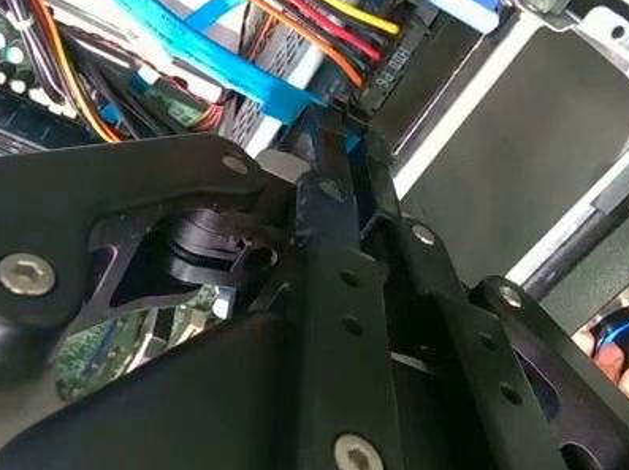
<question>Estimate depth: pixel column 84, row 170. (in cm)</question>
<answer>about 8.8 centimetres</answer>
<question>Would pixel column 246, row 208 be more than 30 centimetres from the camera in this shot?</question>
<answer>no</answer>
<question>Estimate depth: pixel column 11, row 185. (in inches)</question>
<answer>about 3.1 inches</answer>
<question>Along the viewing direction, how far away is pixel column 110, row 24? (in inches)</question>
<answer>about 11.3 inches</answer>
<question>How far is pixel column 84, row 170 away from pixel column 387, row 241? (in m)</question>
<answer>about 0.061 metres</answer>
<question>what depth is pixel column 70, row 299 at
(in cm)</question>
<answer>about 7.0 centimetres</answer>
